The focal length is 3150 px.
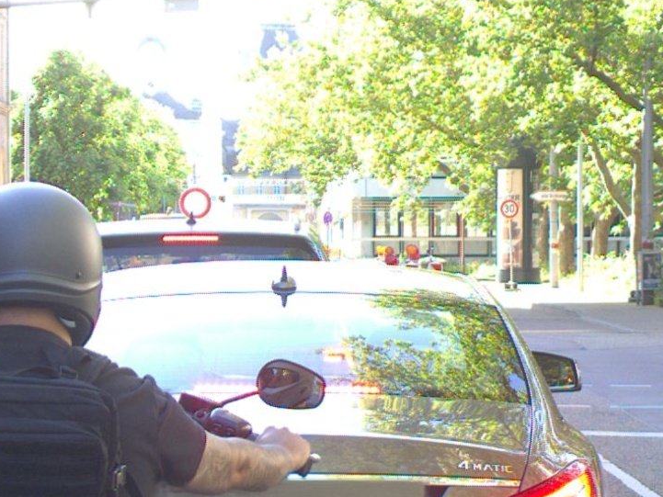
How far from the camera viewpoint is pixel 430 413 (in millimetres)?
8248

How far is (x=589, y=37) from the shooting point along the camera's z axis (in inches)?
3092

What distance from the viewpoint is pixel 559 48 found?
7244 centimetres

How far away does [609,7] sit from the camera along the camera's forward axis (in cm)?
6976

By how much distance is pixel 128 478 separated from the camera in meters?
4.97

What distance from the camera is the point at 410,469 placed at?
8006 mm

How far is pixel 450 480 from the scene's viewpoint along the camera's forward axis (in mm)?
8055

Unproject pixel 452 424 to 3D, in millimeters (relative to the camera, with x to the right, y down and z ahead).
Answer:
(315, 456, 8193)

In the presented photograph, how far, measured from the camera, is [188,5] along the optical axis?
5173cm

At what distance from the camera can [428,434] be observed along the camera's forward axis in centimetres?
800
